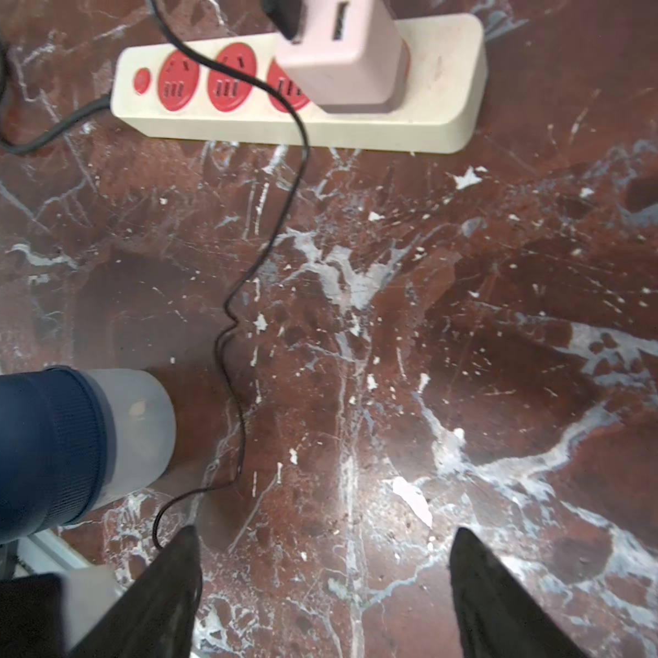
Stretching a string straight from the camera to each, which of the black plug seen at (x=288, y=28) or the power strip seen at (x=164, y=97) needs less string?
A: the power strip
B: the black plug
B
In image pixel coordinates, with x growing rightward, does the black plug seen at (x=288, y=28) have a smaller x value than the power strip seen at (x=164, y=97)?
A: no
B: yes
A
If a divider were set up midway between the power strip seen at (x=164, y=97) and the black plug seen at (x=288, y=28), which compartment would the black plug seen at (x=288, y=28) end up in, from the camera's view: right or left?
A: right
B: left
A
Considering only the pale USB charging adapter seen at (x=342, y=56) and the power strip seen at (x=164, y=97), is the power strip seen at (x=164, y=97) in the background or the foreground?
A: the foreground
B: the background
B
